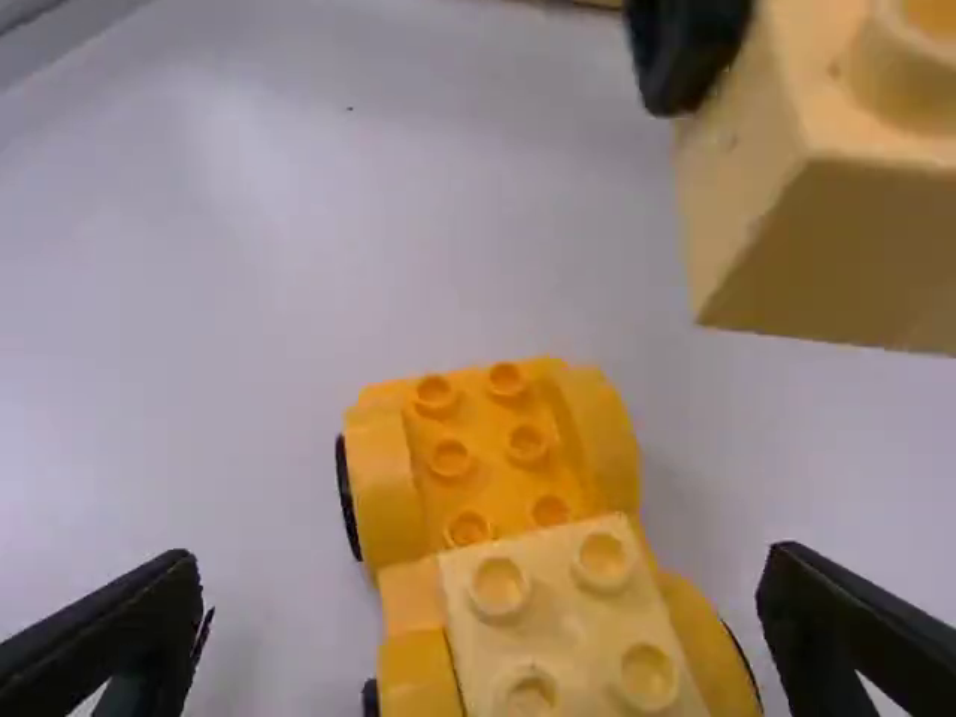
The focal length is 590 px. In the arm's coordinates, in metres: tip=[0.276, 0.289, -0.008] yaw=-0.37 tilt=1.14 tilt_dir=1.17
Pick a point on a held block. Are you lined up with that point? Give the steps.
Held block: at (835, 238)
Going straight down, the gripper lands at: (484, 580)
Error right in the image: about 0.021 m
Error up in the image: about 0.001 m
Image right, in the arm's axes = (cos(yaw), sin(yaw)) = (cos(-0.37), sin(-0.37)) = (0.932, -0.362)
Image up, in the arm's axes = (-sin(yaw), cos(yaw)) = (0.362, 0.932)
Move = error right * image right + error up * image up = 0.021 * (0.932, -0.362) + 0.001 * (0.362, 0.932) = (0.020, -0.007) m
Target = tip + move = (0.276, 0.289) + (0.020, -0.007) = (0.296, 0.282) m
Length of the move = sqrt(0.020^2 + (-0.007)^2) = 0.021 m
Lined up (within 0.02 m)? 0.021 >= 0.02, so no
